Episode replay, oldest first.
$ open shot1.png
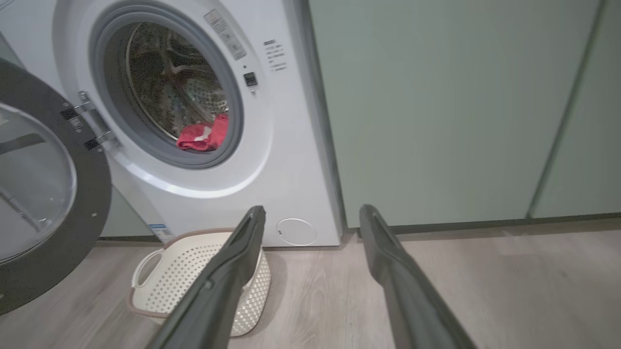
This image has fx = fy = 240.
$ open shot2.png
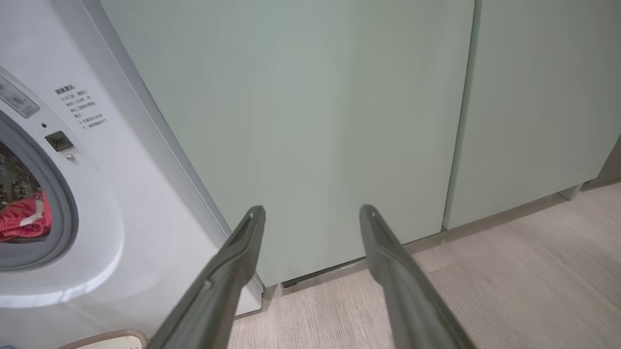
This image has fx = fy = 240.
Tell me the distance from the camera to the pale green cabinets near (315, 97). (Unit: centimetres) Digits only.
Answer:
32.3
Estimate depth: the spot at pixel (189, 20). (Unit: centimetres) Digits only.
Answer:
24.7
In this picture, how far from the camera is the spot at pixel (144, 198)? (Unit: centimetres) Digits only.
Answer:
34.0
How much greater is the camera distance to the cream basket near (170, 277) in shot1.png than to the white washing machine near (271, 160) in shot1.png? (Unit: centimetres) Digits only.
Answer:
12.1
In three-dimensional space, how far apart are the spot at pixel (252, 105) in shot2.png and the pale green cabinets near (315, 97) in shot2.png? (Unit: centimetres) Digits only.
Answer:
8.5
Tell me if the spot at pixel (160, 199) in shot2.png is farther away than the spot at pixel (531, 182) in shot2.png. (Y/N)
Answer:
N
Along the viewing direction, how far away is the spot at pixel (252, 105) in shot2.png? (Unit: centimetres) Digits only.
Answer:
31.1
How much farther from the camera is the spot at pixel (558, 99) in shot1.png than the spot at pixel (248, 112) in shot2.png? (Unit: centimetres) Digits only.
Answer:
8.6
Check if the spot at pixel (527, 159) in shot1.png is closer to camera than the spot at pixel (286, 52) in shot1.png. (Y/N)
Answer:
N
